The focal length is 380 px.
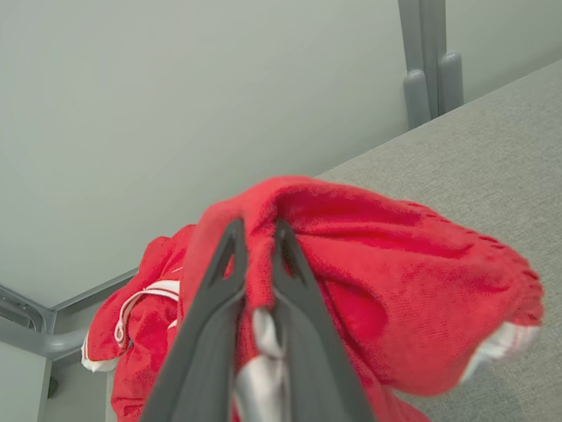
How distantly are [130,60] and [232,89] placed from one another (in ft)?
0.525

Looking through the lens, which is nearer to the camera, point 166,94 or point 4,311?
point 166,94

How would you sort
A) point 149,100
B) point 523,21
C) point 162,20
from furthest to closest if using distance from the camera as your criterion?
1. point 523,21
2. point 149,100
3. point 162,20

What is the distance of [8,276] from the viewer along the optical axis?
74.3cm

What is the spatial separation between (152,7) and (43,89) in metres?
0.203

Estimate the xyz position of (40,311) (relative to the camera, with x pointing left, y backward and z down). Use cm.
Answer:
(57.0, -83.2, 23.8)

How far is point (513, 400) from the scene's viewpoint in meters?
0.259

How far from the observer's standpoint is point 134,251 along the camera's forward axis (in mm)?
784

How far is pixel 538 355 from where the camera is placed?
0.271 meters

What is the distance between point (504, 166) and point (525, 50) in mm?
445

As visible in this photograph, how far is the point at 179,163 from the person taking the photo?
26.25 inches

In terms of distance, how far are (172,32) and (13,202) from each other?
423mm

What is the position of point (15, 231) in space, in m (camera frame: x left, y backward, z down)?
(0.510, -0.671, 0.039)

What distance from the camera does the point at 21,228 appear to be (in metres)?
0.670

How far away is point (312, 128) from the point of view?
0.690 meters

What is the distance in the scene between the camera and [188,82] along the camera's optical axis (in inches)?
22.50

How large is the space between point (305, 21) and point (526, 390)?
0.513m

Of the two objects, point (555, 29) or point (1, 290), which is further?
point (1, 290)

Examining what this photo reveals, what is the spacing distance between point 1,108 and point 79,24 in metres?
0.181

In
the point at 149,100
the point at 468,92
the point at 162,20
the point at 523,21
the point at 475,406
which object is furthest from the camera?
the point at 468,92

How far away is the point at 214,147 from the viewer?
663 mm

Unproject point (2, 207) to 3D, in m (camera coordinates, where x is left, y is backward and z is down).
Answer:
(0.504, -0.630, -0.007)

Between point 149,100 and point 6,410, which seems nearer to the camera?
point 149,100
